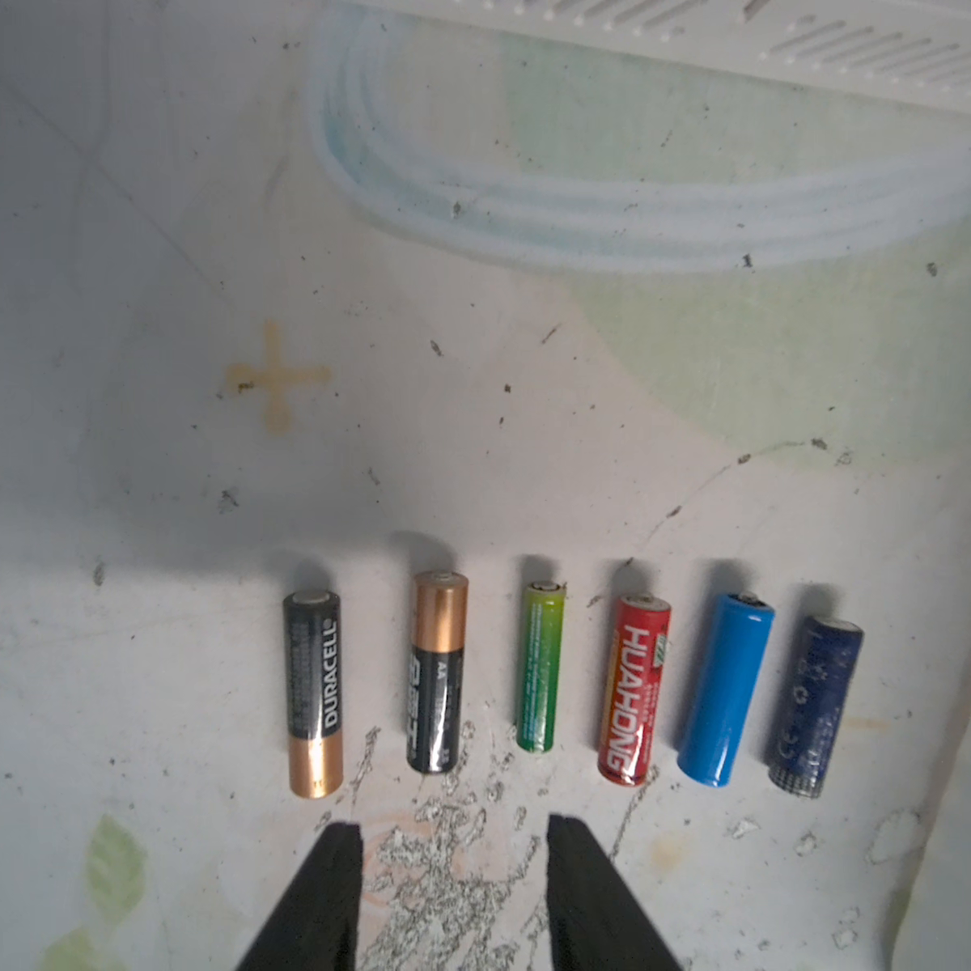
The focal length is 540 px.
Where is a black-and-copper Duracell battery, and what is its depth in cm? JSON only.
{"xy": [440, 588], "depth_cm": 13.1}
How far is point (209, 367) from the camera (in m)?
0.13
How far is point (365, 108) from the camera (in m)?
0.12
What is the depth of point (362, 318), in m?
0.13
